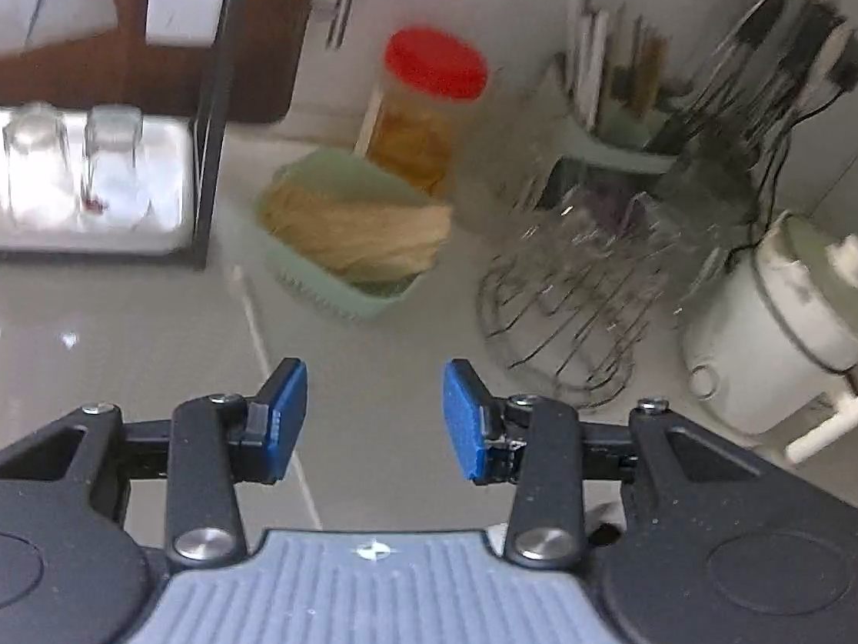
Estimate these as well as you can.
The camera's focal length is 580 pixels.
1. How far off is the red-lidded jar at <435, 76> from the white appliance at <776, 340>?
39.2 cm.
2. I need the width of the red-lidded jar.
8.5 cm.
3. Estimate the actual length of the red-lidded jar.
13.6 cm.
